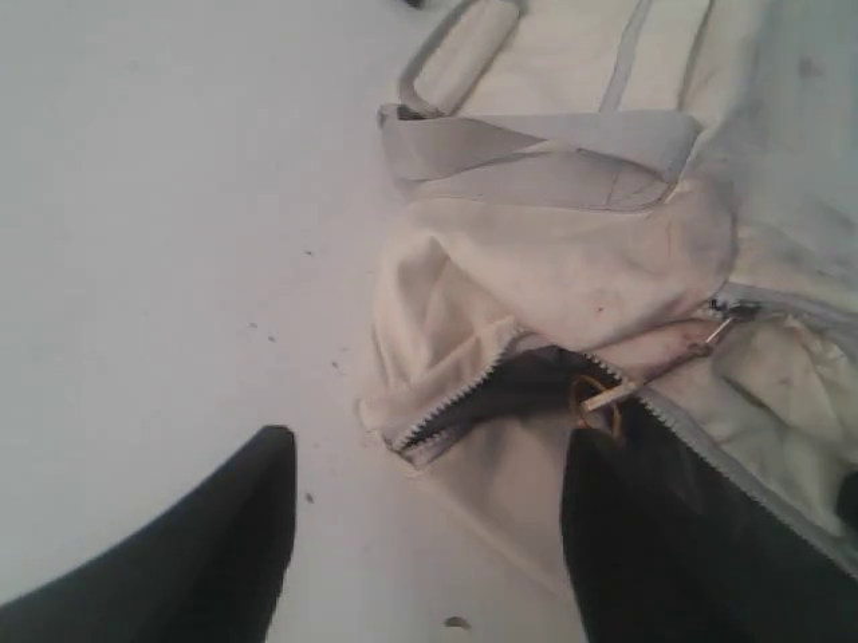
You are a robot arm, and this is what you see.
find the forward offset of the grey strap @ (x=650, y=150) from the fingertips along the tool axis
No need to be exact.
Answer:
165 mm.
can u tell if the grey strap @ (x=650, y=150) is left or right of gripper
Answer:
Right.
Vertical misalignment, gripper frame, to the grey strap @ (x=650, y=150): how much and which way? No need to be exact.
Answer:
32 mm up.
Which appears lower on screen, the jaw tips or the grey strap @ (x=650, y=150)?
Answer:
The jaw tips.
